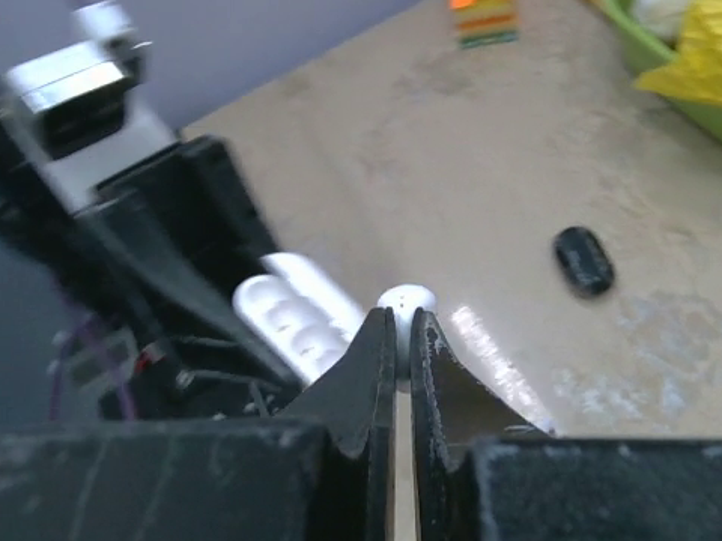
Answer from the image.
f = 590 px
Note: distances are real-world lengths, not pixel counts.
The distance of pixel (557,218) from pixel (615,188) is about 2.5 in.
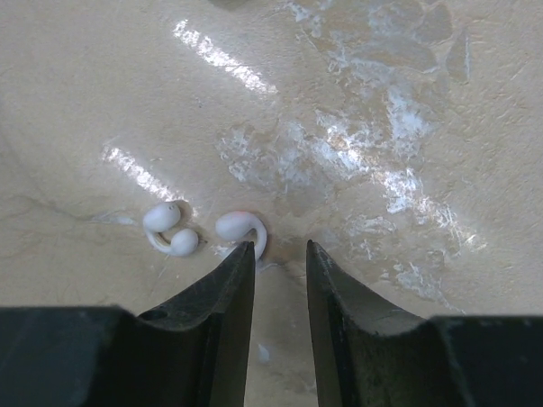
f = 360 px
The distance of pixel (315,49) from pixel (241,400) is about 5.7 in.
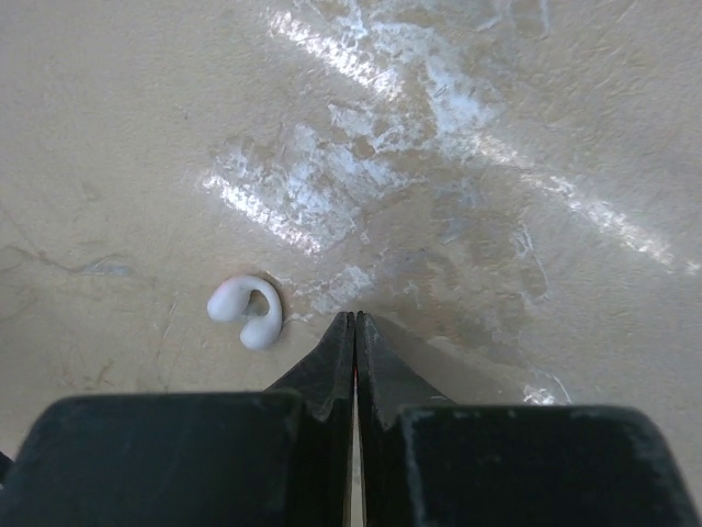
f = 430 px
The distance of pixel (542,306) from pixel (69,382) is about 7.9 in.
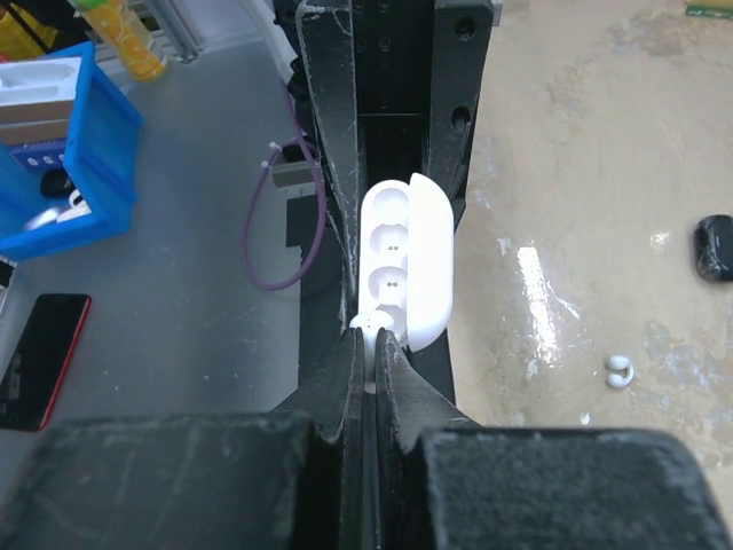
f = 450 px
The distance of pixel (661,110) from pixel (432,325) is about 19.6 in.
